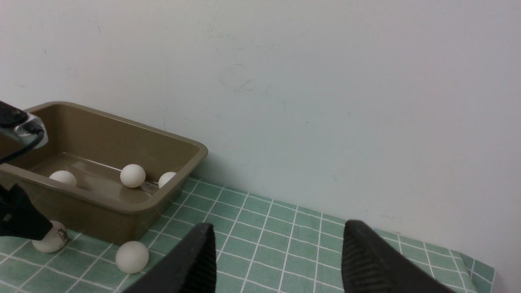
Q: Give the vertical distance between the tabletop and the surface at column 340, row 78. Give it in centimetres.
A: Its height is 25.4 centimetres.
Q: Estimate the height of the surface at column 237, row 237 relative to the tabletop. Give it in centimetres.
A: It's 0.0 centimetres up.
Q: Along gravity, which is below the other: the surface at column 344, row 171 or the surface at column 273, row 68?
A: It's the surface at column 344, row 171.
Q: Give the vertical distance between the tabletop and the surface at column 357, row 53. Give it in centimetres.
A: Its height is 29.6 centimetres.
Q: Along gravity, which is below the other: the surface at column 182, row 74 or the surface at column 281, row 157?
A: The surface at column 281, row 157 is lower.
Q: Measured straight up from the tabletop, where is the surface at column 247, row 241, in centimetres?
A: It's 0.0 centimetres up.
